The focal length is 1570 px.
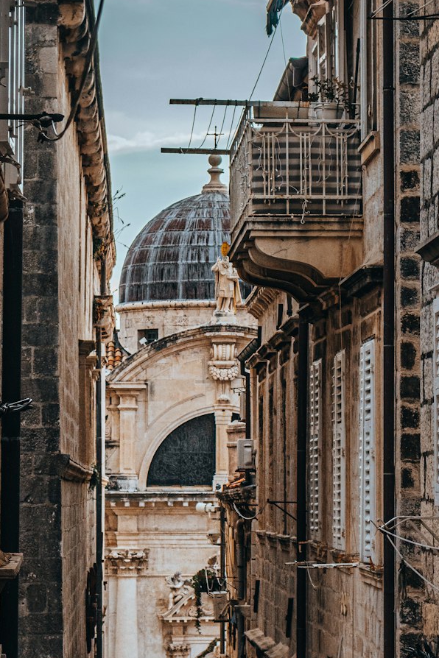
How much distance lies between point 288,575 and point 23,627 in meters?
4.49

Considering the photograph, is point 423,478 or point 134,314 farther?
point 134,314

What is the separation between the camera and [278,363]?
20570 mm

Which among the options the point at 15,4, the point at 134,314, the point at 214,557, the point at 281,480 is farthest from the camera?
the point at 134,314

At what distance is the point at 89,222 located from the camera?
969 inches

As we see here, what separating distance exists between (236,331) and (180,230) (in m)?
13.2

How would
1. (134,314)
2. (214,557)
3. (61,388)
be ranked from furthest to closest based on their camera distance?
(134,314) → (214,557) → (61,388)

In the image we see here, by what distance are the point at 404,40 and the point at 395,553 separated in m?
3.66

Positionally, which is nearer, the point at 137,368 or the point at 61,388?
the point at 61,388

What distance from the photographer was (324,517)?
15.0 metres

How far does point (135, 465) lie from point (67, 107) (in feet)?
113

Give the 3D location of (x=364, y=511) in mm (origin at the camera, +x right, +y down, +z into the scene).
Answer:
(1146, 1442, 12413)

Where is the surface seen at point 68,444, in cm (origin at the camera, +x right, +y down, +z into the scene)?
(-163, 126, 1703)

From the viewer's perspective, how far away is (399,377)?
10.9m

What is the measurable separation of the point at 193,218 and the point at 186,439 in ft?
43.5

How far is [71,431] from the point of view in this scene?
17.8 meters

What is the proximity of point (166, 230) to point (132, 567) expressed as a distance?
19104 mm

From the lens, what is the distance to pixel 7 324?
11.5 metres

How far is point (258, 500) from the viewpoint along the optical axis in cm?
2336

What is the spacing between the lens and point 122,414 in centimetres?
5113

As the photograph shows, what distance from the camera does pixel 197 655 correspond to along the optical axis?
152 ft

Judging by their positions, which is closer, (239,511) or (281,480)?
(281,480)

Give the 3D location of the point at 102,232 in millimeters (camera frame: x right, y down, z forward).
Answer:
(-2061, -1699, 27481)
